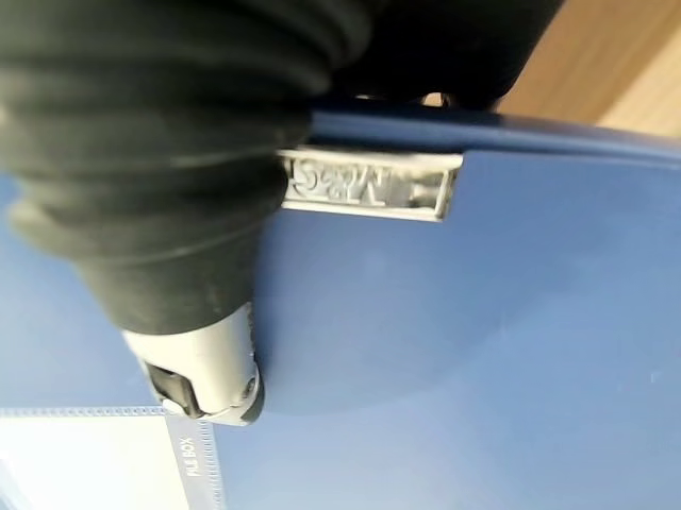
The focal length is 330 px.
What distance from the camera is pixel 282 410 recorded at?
13.5 centimetres

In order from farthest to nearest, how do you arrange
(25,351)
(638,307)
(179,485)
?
(179,485)
(25,351)
(638,307)

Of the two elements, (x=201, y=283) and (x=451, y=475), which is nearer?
(x=201, y=283)

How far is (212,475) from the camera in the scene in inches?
6.18

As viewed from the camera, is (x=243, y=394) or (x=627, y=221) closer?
(x=627, y=221)

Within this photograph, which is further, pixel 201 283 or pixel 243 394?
pixel 243 394

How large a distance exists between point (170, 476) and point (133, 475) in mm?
19

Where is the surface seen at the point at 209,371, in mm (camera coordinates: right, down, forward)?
(-30, 26, 87)

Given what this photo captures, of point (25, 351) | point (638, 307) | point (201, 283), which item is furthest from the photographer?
point (25, 351)

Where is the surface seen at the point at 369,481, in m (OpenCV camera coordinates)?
(0.019, 0.090, 0.142)

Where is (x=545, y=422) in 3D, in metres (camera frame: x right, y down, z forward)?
(0.073, 0.050, 0.110)

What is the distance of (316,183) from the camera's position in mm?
77

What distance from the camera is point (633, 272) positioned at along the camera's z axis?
3.53 inches

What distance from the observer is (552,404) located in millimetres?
106

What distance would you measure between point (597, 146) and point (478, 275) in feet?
0.129

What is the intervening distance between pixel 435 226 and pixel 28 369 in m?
0.152

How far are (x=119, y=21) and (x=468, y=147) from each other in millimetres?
61

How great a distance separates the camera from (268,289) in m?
0.107

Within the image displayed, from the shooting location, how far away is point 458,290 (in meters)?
0.094

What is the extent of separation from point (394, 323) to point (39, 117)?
0.325 ft

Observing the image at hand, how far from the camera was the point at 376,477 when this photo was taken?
0.455 ft

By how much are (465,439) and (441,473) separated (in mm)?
23

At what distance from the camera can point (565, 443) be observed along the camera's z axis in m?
0.114
